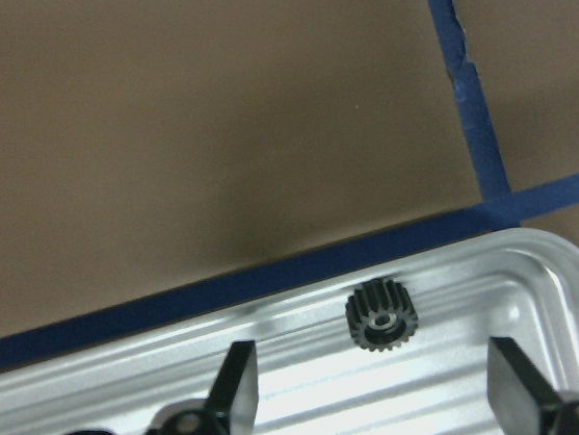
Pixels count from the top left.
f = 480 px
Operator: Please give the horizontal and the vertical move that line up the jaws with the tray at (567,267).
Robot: right: 0.065m and up: 0.030m
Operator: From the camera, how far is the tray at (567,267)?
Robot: around 0.160m
